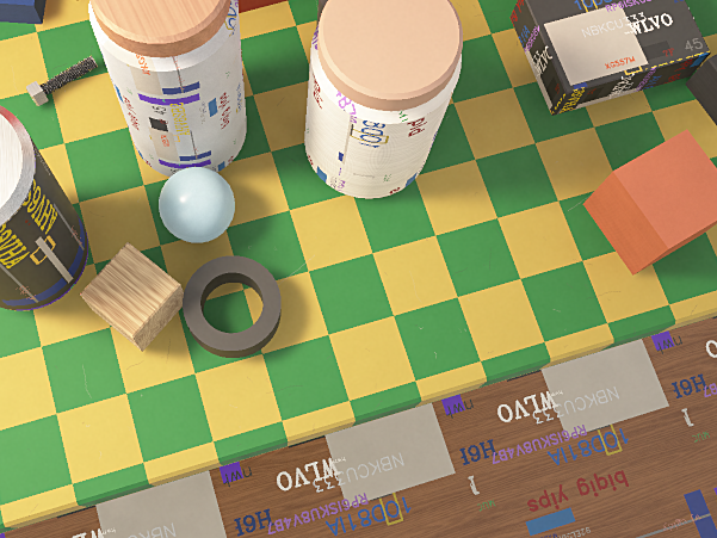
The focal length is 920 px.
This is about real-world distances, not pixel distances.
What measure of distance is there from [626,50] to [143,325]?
0.992 ft

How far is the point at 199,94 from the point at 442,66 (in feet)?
0.355

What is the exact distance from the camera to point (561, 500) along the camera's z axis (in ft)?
4.099

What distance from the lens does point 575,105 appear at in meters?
0.528

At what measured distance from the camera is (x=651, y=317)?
50.3 centimetres

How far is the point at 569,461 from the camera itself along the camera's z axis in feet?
4.151

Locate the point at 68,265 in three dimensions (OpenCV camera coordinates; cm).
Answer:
(-14.5, -0.2, 45.3)

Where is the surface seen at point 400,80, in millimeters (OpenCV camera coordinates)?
(18, -81, 396)

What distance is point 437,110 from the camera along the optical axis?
0.419 metres

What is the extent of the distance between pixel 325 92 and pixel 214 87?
50mm

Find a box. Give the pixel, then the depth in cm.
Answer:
(606, 38), 51.7 cm

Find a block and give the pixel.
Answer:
[134,296]

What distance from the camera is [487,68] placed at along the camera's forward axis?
538 millimetres

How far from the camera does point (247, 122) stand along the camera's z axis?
51.5 cm

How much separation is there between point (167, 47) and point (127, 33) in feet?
0.055

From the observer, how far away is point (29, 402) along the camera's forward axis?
46.1cm

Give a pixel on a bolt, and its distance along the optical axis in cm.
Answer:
(60,80), 50.3 cm
